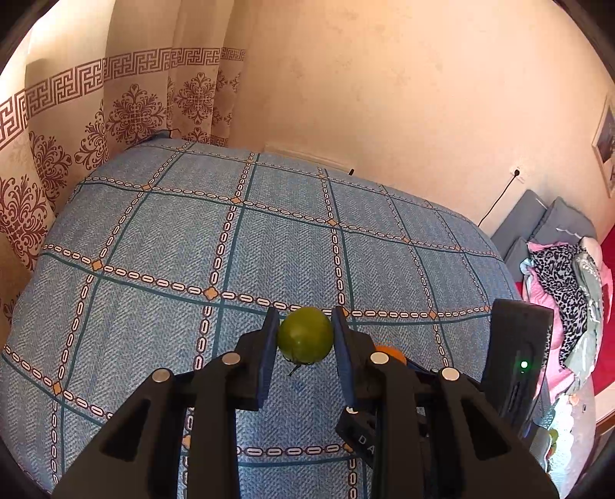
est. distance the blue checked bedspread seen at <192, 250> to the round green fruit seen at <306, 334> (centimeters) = 16
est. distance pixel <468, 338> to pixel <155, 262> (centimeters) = 38
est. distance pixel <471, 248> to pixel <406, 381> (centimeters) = 44
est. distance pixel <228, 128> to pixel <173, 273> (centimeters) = 88
